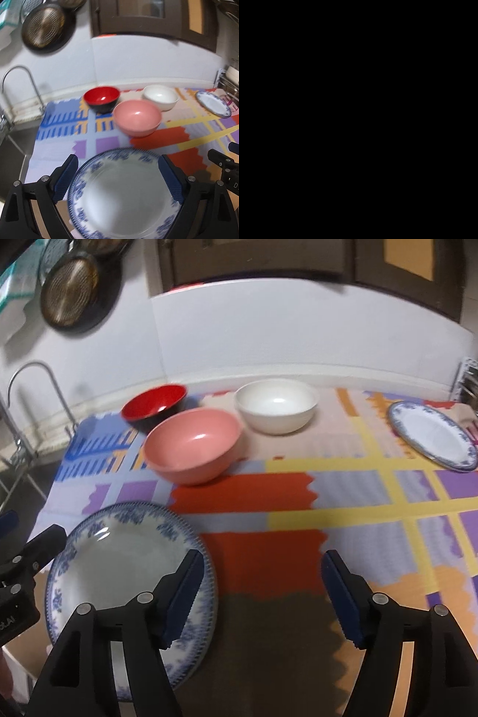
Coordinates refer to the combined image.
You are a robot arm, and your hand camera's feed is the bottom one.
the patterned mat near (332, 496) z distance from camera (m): 0.247
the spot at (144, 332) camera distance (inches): 14.0
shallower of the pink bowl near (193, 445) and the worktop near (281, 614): worktop
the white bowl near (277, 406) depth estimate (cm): 37.3
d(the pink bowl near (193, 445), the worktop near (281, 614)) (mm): 242
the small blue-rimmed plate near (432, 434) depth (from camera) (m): 0.308
